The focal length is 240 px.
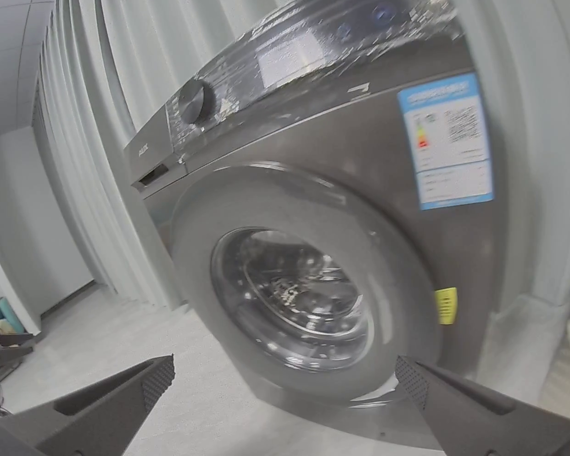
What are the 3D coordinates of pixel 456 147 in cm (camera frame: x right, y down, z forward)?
(15.0, -7.2, 17.7)

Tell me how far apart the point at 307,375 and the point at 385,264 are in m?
0.326

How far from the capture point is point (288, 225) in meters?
0.308

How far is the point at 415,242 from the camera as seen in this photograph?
0.765ft

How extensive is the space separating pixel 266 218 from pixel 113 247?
5.949 feet

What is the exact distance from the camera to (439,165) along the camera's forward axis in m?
0.191

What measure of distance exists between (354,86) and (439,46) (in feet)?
0.273

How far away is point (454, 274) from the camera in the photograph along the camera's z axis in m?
0.221

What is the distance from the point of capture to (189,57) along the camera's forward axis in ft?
2.794

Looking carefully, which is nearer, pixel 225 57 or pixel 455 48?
pixel 455 48

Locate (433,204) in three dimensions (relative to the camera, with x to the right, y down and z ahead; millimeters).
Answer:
(142, -23, 208)

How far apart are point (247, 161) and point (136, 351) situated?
148.0 cm

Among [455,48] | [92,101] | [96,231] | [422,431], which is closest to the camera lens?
[455,48]

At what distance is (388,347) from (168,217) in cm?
45.9

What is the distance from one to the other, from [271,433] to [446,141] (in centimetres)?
80.9

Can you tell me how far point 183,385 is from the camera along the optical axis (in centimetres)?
84.4

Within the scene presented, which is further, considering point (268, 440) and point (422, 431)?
point (268, 440)

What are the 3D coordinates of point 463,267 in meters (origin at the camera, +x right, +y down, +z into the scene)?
(0.188, 0.040, 0.214)

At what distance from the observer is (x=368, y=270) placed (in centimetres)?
28.1

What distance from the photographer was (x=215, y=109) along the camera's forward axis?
27.5cm

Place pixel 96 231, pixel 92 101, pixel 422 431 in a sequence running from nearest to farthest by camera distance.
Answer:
pixel 422 431 < pixel 92 101 < pixel 96 231

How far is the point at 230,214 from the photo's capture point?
355 millimetres

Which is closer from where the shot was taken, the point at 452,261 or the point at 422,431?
the point at 452,261
